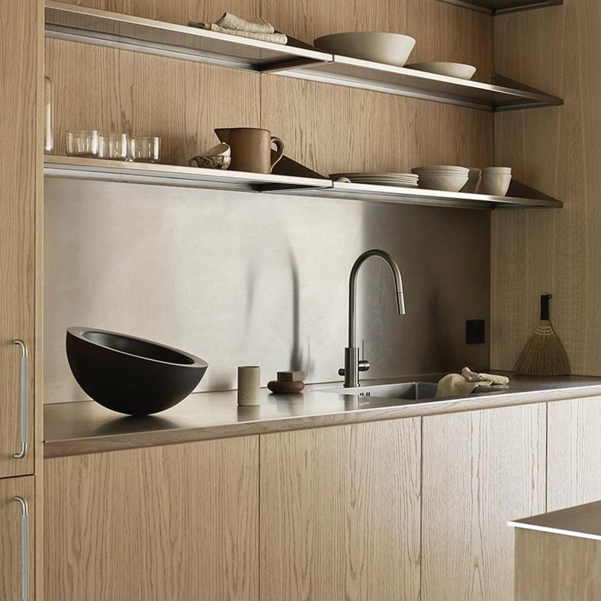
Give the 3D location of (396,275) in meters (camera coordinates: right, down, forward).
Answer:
(0.30, -0.08, 3.51)

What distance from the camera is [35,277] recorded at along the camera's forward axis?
7.14ft

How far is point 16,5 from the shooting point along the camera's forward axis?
2.15 m

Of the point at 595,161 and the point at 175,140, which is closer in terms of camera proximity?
the point at 175,140

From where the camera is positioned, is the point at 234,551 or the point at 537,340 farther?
the point at 537,340

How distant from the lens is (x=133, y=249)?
10.2 feet

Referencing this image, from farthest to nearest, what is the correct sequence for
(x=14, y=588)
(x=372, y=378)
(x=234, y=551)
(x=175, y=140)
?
1. (x=372, y=378)
2. (x=175, y=140)
3. (x=234, y=551)
4. (x=14, y=588)

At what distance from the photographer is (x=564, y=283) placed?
4.09 m

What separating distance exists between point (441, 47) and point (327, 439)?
1871mm

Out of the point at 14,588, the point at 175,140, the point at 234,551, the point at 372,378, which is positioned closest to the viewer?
the point at 14,588

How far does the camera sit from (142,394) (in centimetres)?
259

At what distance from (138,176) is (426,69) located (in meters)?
1.13

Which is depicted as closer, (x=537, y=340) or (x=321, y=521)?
(x=321, y=521)

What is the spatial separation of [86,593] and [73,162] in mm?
991

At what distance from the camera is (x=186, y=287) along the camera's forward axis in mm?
3244

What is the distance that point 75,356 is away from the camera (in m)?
2.61

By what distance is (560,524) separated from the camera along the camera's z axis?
5.73 feet

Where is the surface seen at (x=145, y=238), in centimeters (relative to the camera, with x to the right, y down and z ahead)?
(-44, -18, 315)

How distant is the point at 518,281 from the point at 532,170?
0.43m

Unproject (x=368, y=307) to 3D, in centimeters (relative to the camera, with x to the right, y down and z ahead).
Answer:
(24, 2, 381)

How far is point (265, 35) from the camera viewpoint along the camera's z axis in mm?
3078

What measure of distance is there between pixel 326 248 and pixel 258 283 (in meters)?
0.33

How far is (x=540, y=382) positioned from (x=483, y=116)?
1.11 meters
